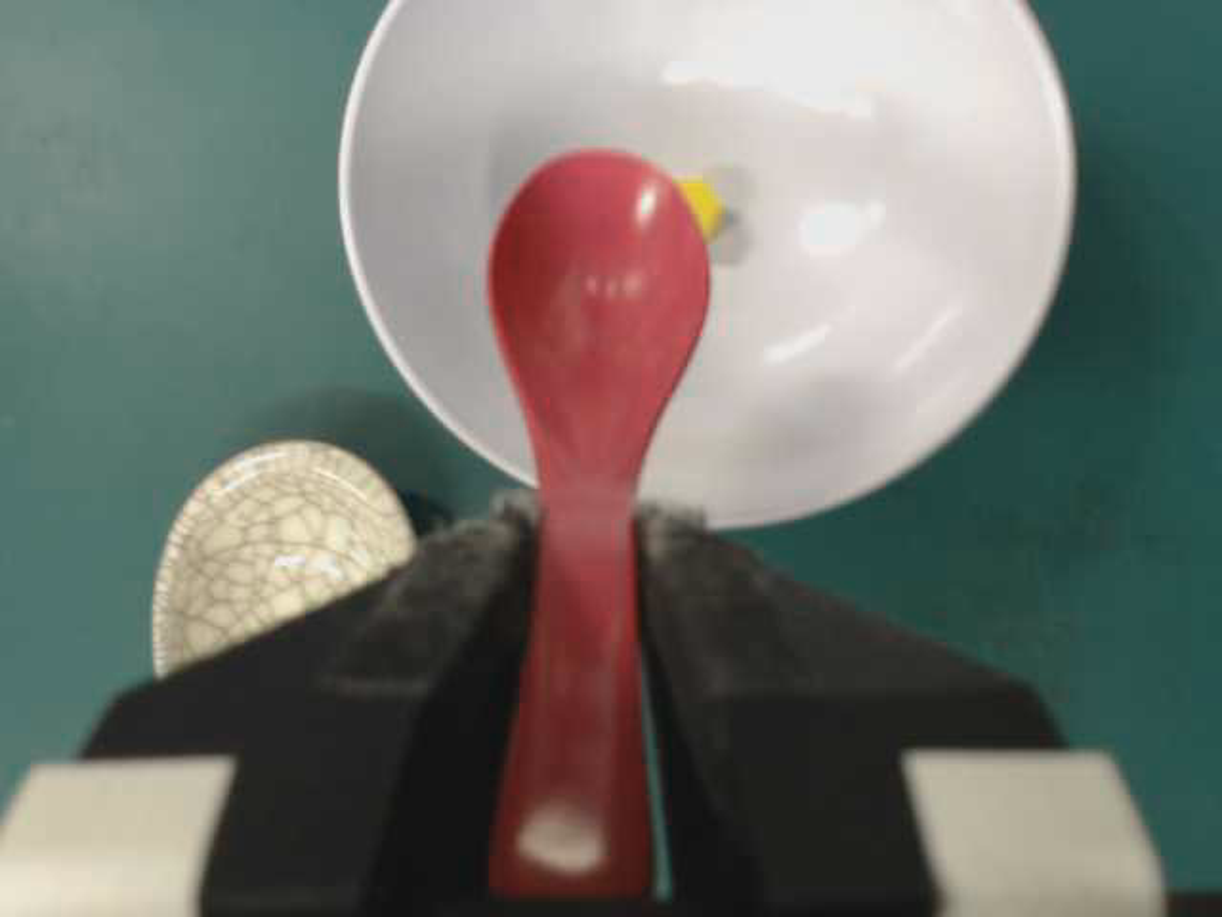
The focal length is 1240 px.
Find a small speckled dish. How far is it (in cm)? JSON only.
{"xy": [294, 524], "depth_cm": 30.8}
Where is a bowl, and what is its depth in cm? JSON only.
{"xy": [881, 144], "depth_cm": 30.1}
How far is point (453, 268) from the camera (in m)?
0.29
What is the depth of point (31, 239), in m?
0.34
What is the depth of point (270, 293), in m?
0.33
